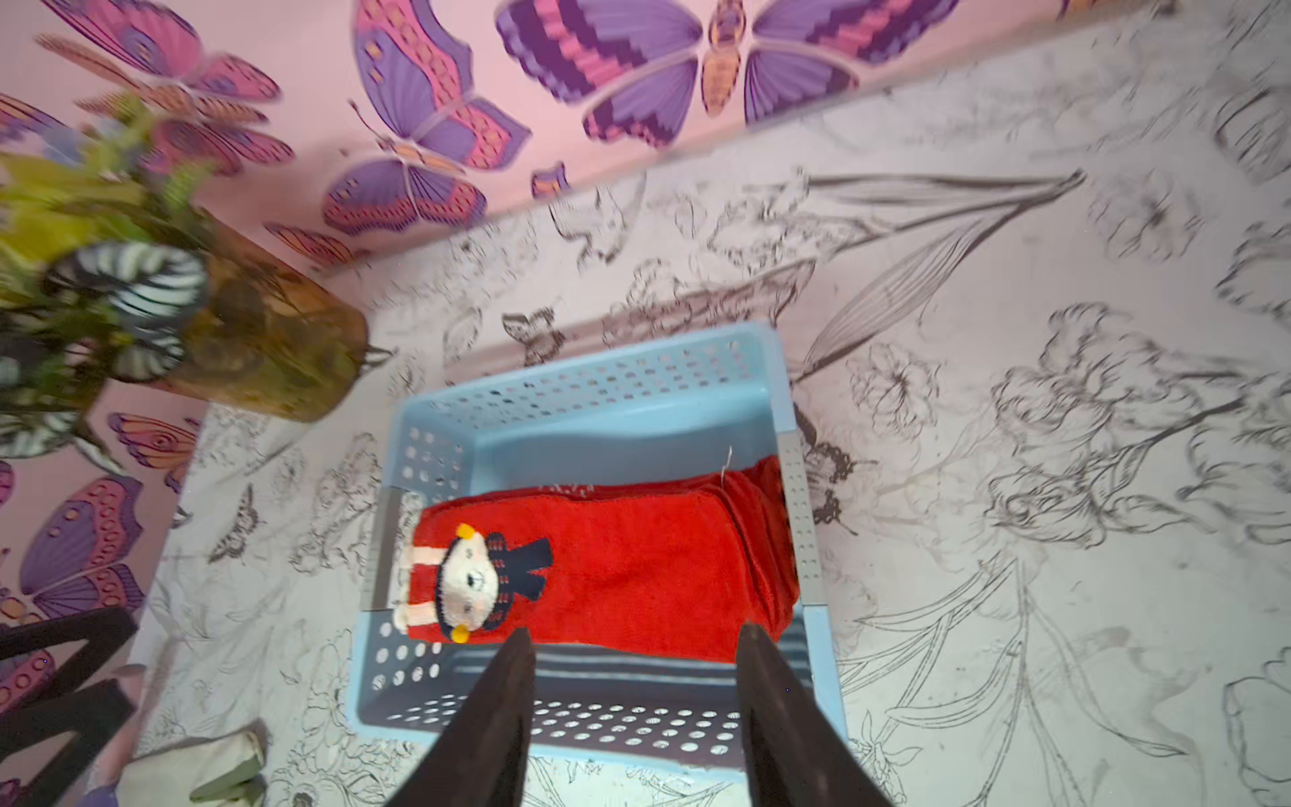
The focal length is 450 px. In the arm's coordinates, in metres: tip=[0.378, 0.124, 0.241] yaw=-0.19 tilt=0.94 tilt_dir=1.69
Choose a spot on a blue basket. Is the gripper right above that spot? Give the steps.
Blue basket: at (643, 413)
Where the gripper would land: (774, 624)
Error right in the image ≈ -0.083 m
Error up in the image ≈ 0.142 m
Image right, in the arm's axes = (cos(yaw), sin(yaw)) = (cos(-0.19), sin(-0.19)) = (0.982, -0.189)
Image up, in the arm's axes = (-sin(yaw), cos(yaw)) = (0.189, 0.982)
Move = error right × image right + error up × image up = -0.083 × (0.982, -0.189) + 0.142 × (0.189, 0.982) = (-0.055, 0.155) m
Target = tip + move = (0.378, 0.124) + (-0.055, 0.155) = (0.323, 0.279) m
Distance to move = √((-0.055)² + 0.155²) = 0.164 m
Lined up (within 0.02 m)? 0.164 ≥ 0.02, so no
